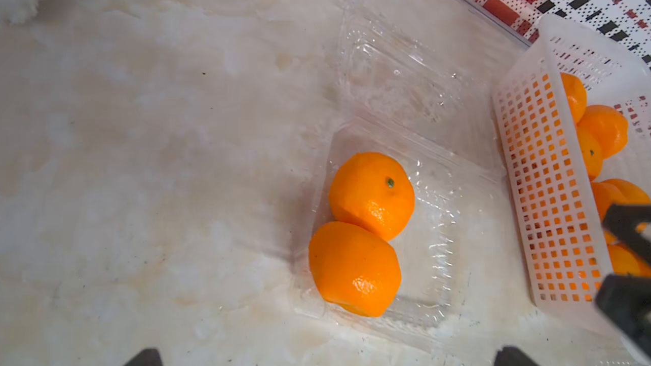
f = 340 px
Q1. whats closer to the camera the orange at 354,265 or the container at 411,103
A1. Measured from the camera, the closer of the orange at 354,265 and the container at 411,103 is the orange.

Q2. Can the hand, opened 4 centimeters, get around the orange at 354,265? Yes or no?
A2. No

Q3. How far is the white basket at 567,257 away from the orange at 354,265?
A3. The distance of the white basket at 567,257 from the orange at 354,265 is about 24.5 centimeters.

